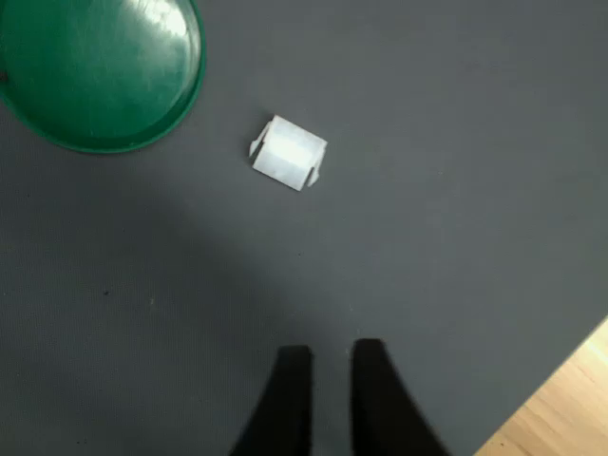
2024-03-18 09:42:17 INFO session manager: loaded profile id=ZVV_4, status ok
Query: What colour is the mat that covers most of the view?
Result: Grey
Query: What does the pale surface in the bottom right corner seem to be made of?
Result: Wood
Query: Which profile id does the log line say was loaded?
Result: Profile id ZVV_4
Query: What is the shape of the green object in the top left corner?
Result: The green object is round.
Query: What depth would a depth sensor at the camera report for the lid at 95,67? Round it. Write numbers in words.
Result: twenty-four centimetres
